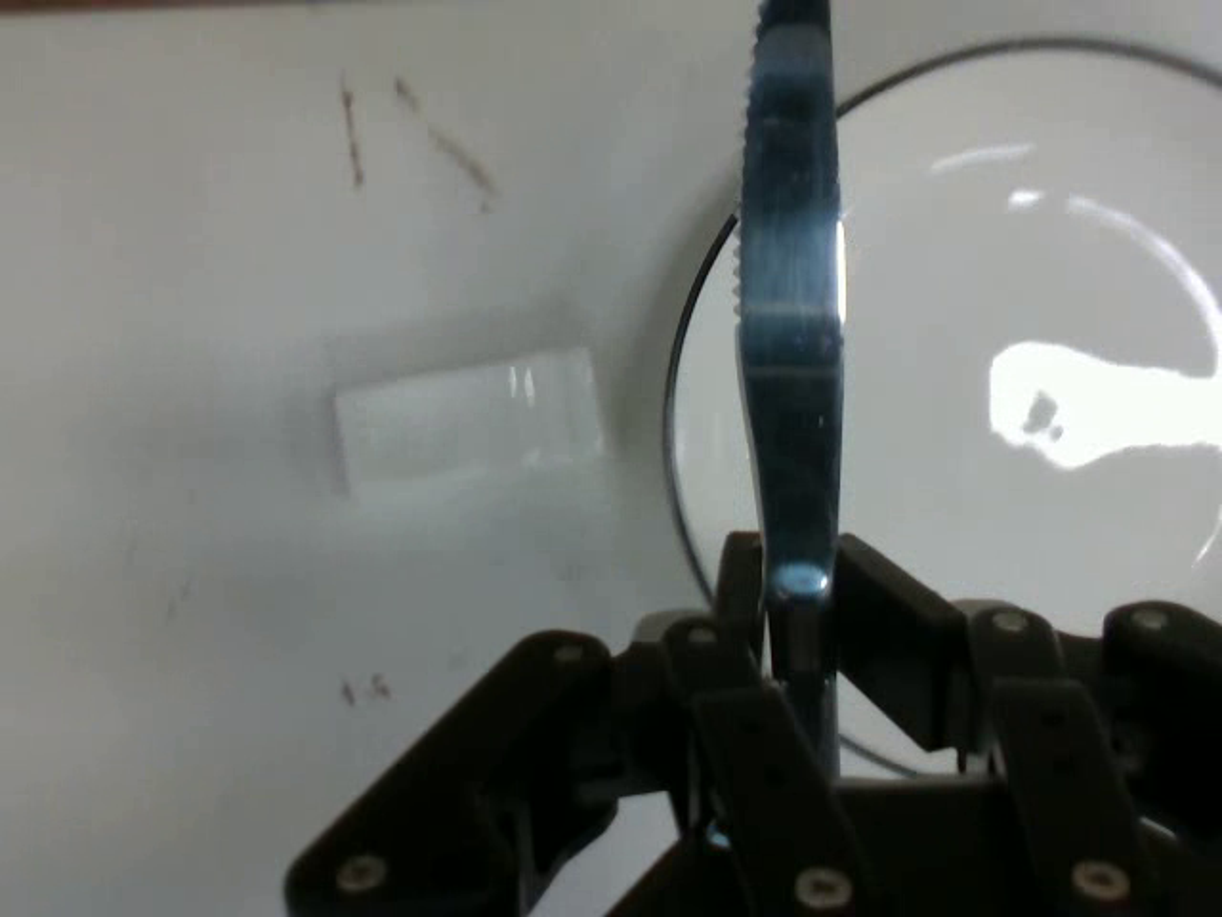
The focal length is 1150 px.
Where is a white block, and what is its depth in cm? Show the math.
Position in the image: (470, 421)
Edges: (342, 443), (598, 400)
Apparent span = √((598 − 342)² + (443 − 400)²) = 260 px
True span ≈ 7.0 cm
Distance = focal length × true span / apparent span = 1150 × 7.0 / 260 = 31.0 cm
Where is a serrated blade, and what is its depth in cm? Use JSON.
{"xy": [789, 287], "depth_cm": 14.0}
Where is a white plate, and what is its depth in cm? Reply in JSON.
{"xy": [1033, 402], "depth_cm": 30.9}
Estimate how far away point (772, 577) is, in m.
0.170
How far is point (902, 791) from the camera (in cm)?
11.4
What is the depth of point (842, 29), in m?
0.311
